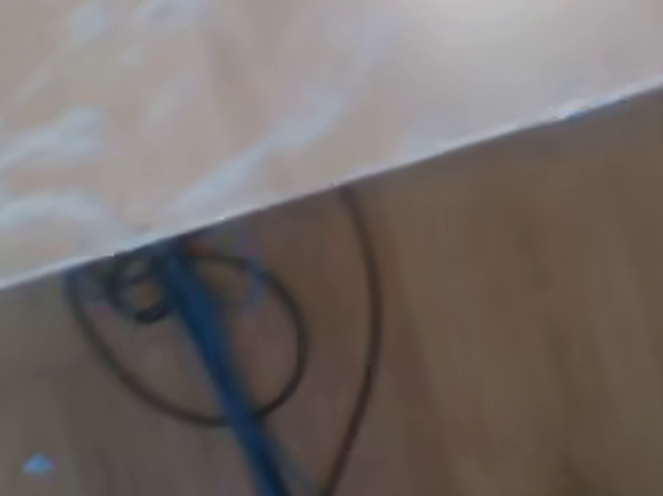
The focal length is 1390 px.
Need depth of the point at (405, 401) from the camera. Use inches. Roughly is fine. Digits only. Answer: 51
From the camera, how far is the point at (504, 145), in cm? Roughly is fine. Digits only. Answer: 126
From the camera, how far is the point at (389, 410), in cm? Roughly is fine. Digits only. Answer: 129
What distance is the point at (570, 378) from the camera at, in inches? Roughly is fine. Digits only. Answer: 51
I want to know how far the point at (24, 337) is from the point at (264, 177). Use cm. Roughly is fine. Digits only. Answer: 88
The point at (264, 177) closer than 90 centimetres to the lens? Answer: yes
